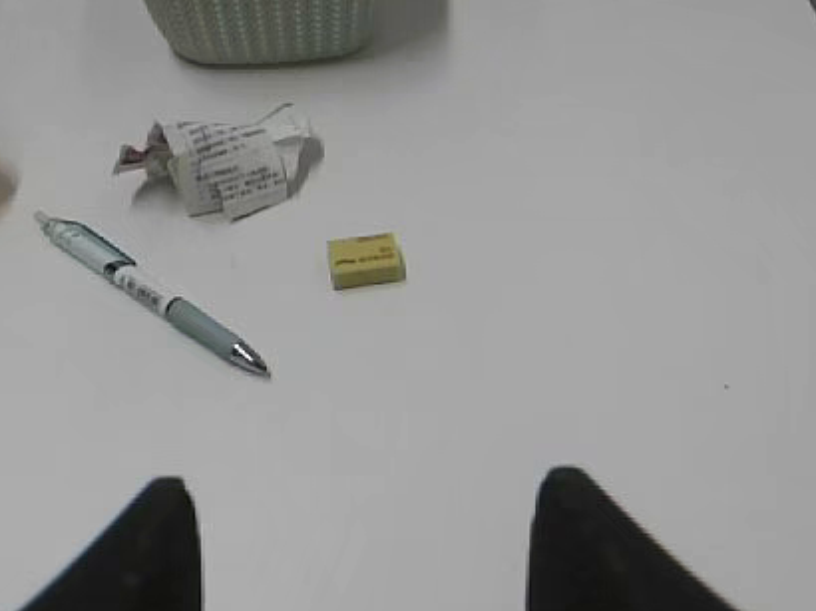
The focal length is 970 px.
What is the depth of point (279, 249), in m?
0.46
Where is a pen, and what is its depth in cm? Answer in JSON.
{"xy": [76, 239], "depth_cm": 45.4}
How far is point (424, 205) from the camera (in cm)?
47.4
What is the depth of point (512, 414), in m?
0.40
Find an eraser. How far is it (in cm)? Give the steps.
Location: (363, 261)
Edge pixels: (329, 266), (400, 256)
Apparent span = sqrt((400 - 329)**2 + (266 - 256)**2) = 72 px
Physical span ~ 3.2 cm
Depth = focal length * physical span / apparent span = 970 * 3.2 / 72 = 43.1 cm
